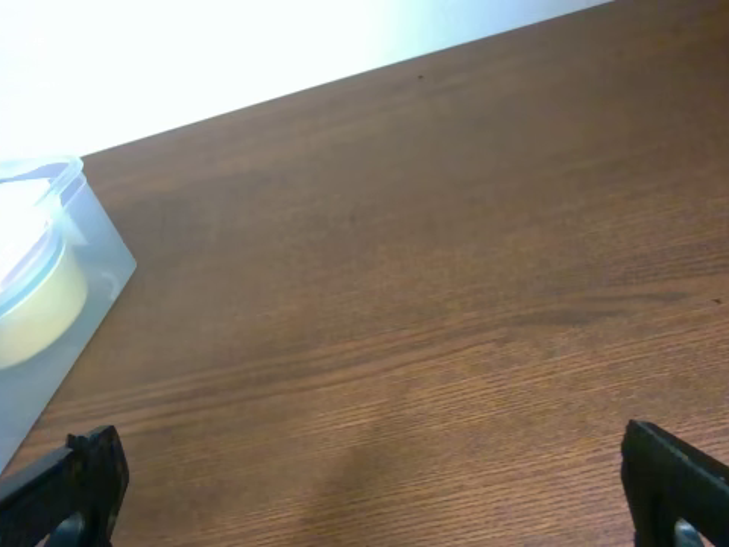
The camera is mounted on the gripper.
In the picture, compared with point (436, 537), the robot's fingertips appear higher.
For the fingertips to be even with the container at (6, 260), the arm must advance 0.180 m.
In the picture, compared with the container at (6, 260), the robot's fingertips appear lower.
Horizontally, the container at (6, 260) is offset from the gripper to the left.
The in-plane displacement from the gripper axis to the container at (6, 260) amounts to 0.201 m to the left and 0.038 m down.
